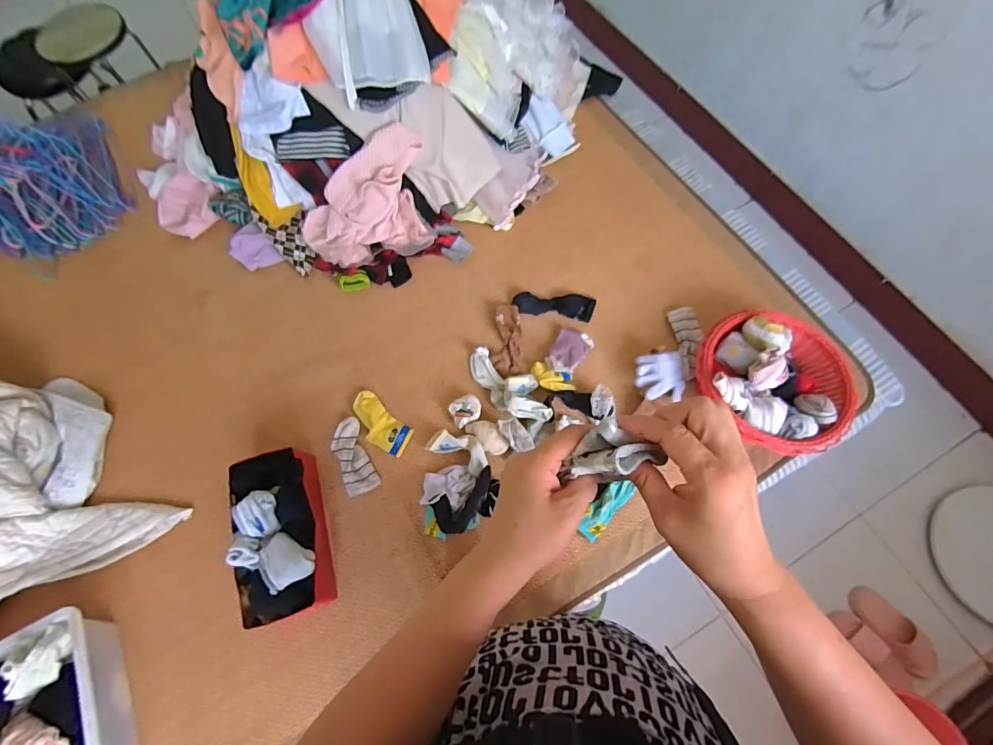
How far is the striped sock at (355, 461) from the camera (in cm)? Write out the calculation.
Opposite edges: (340, 421), (366, 493)
Actual size ≈ 15.4 cm
Size in the image = √((366 - 340)² + (493 - 421)²) = 77 px
Focal length ≈ 440 px
Depth = focal length × actual size / size in the image = 440 × 15.4 / 77 = 88.0 cm
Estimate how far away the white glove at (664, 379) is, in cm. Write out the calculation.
Opposite edges: (635, 376), (688, 376)
Actual size ≈ 10.6 cm
Size in the image = 688 - 635 = 53 px
Depth = focal length × actual size / size in the image = 440 × 10.6 / 53 = 88.0 cm
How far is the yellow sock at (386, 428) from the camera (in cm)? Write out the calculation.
Opposite edges: (353, 400), (404, 449)
Actual size ≈ 14.8 cm
Size in the image = √((404 - 353)² + (449 - 400)²) = 71 px
Depth = focal length × actual size / size in the image = 440 × 14.8 / 71 = 91.7 cm
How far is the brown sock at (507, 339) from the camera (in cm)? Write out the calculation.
Opposite edges: (507, 304), (509, 376)
Actual size ≈ 15.6 cm
Size in the image = √((509 - 507)² + (376 - 304)²) = 72 px
Depth = focal length × actual size / size in the image = 440 × 15.6 / 72 = 95.3 cm
